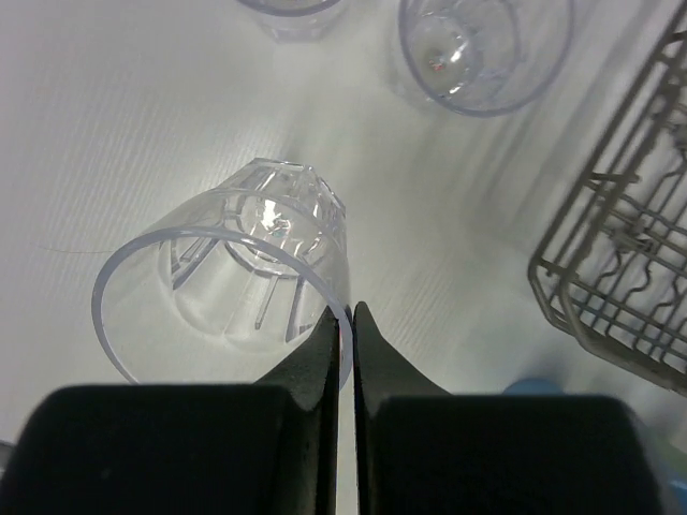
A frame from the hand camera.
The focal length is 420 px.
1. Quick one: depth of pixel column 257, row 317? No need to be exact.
18 cm
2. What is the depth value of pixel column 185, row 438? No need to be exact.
3 cm
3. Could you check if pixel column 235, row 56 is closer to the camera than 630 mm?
yes
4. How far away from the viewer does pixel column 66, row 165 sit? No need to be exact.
28 cm
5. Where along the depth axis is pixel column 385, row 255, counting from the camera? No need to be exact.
31 cm
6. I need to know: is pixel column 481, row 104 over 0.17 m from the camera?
yes
